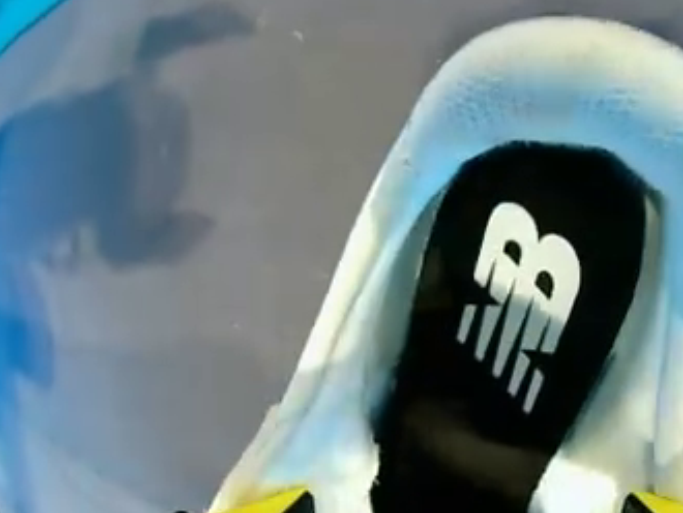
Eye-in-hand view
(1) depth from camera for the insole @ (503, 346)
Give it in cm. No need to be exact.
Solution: The depth of the insole @ (503, 346) is 11 cm.
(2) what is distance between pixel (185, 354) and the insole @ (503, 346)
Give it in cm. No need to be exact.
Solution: The estimated distance from the insole @ (503, 346) to pixel (185, 354) is 17 cm.
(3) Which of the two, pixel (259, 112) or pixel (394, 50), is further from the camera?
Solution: Between pixel (259, 112) and pixel (394, 50), the greater distance from the camera belongs to pixel (259, 112).
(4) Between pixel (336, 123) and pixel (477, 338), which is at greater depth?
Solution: When pixel (336, 123) and pixel (477, 338) are compared by camera distance, the farther is pixel (336, 123).
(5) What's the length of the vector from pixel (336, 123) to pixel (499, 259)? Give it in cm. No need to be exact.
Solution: Between pixel (336, 123) and pixel (499, 259), the distance is 9 cm.
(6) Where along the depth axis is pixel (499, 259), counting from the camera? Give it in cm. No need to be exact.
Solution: In camera coordinates, pixel (499, 259) has a depth of 11 cm.
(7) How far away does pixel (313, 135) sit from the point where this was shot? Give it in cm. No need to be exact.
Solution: The camera sees pixel (313, 135) at a depth of 17 cm.
